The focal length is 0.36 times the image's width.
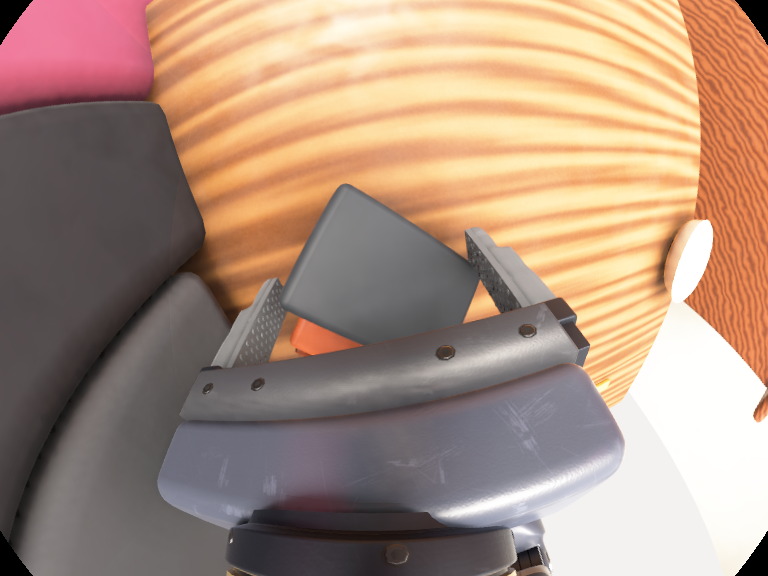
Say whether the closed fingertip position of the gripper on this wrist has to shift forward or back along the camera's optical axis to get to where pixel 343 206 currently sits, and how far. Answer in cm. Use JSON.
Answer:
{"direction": "back", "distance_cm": 2.9}

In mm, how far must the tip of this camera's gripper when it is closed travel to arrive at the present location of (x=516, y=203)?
109

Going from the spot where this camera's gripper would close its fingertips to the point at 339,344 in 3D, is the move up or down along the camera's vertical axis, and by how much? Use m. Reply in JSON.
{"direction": "down", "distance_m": 0.047}

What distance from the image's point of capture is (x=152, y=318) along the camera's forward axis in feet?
0.334

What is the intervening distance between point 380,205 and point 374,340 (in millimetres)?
68

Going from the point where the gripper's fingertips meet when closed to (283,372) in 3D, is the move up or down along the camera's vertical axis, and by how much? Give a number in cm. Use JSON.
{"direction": "down", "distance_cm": 3.4}

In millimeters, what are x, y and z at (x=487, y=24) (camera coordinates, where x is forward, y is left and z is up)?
(102, -63, 160)

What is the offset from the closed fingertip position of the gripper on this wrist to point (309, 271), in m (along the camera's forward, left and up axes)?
(-0.034, 0.027, -0.004)

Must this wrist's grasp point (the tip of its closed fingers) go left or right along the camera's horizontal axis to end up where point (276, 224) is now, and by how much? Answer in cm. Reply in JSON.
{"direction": "left", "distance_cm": 6.1}

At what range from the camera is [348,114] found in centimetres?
13.2

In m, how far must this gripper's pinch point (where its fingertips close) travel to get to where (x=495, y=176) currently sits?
0.099

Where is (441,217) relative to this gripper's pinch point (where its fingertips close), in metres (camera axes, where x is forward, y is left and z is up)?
(0.013, -0.044, 0.034)

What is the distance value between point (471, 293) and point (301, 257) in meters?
0.098

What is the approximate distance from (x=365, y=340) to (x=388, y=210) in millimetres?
66

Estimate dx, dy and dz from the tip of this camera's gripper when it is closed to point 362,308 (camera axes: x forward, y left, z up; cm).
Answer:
(-2.4, 0.3, -2.1)

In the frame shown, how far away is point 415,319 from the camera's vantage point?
0.143 m

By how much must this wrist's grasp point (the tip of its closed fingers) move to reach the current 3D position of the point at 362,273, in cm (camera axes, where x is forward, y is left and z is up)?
(-2.4, 0.3, -0.5)

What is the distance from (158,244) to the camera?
0.355ft

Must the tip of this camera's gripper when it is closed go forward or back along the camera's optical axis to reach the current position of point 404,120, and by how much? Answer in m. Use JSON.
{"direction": "back", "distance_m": 0.019}

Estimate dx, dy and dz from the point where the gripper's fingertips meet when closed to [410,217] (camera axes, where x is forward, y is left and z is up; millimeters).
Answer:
(12, -24, 33)
